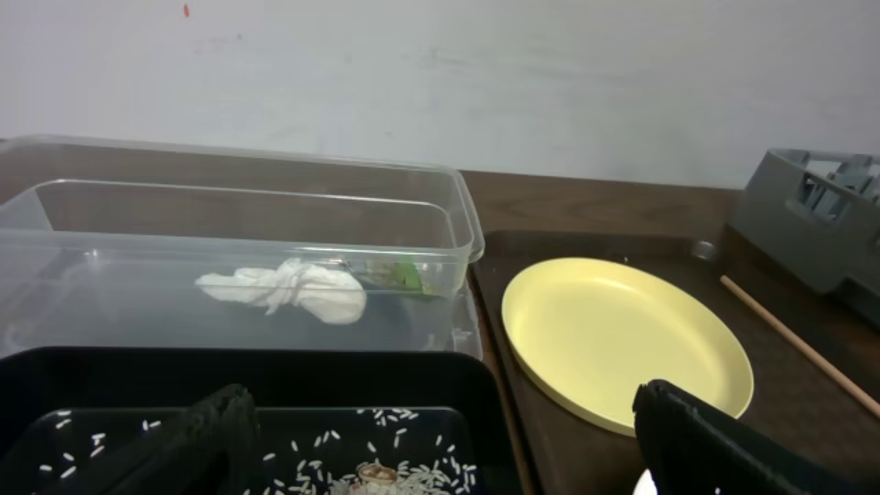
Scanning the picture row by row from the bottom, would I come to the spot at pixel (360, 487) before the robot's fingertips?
yes
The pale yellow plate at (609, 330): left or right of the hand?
right
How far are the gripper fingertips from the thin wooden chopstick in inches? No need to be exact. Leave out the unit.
16
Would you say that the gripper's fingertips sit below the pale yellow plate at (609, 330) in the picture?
yes
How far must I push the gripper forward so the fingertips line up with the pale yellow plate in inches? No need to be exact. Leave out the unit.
9
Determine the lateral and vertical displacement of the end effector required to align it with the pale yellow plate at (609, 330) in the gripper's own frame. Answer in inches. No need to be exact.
5 right, 6 down
